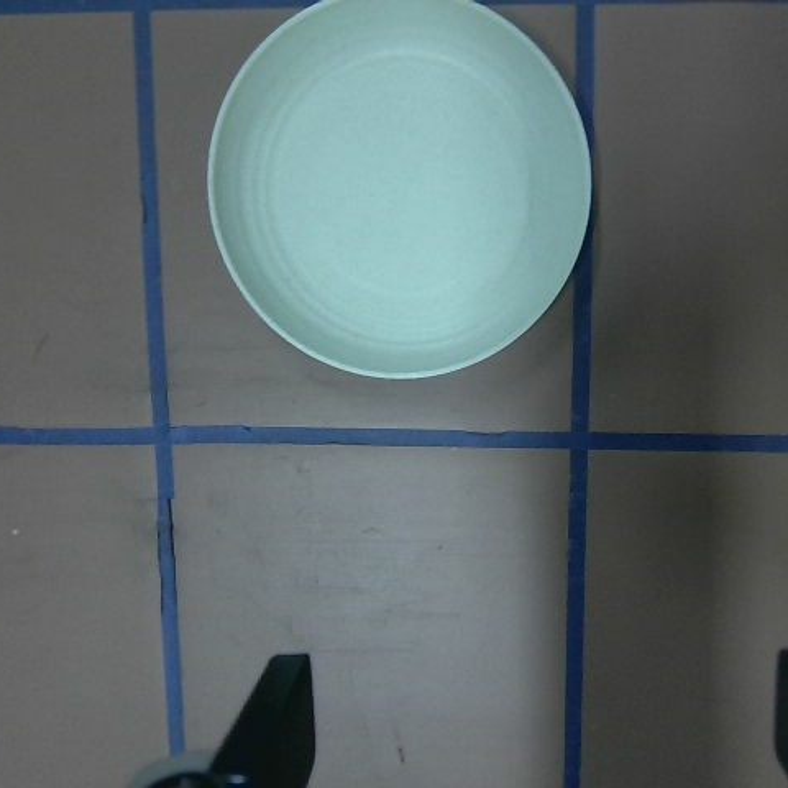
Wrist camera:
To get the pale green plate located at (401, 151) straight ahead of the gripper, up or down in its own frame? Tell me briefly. It's up in the gripper's frame.
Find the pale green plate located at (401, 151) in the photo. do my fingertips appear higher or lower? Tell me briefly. The fingertips are lower in the photo.
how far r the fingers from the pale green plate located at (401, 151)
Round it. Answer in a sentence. The distance from the fingertips to the pale green plate located at (401, 151) is 32cm.
